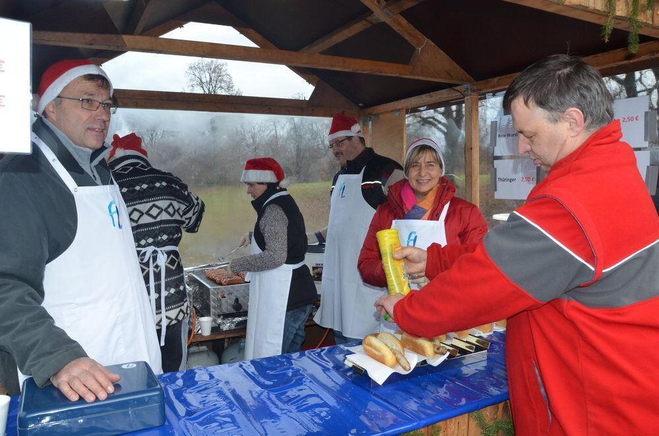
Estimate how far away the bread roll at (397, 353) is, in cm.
178.2
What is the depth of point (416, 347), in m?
1.812
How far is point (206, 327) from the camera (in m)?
3.697
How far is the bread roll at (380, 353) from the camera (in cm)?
177.7
